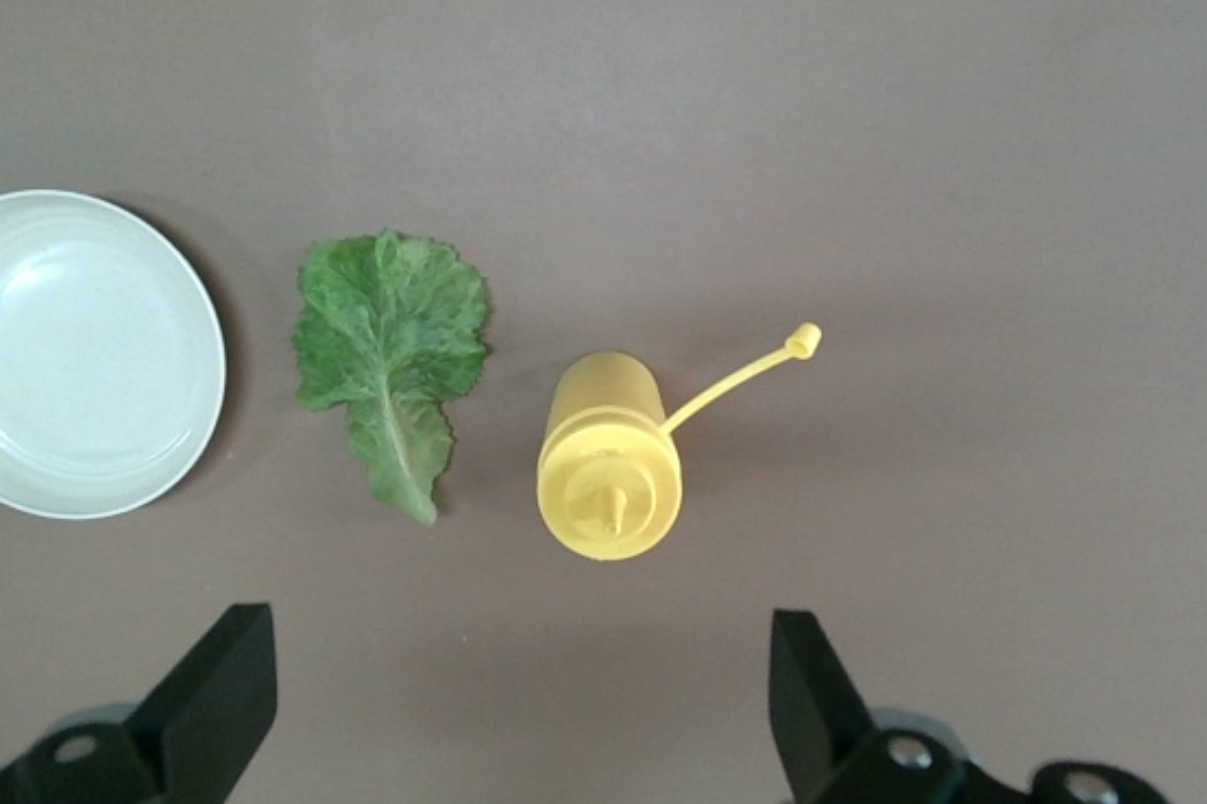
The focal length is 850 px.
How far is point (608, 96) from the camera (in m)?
0.49
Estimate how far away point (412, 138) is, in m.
0.50
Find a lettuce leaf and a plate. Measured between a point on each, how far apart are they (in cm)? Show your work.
Lettuce leaf: at (386, 340), depth: about 49.8 cm
Plate: at (62, 369), depth: about 51.5 cm
Gap across the image: about 20.6 cm
Depth gap = 51.5 - 49.8 = 1.7 cm
Distance = sqrt(gap across the image^2 + depth gap^2) = sqrt(20.6^2 + 1.7^2) = 20.7 cm
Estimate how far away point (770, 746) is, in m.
0.55
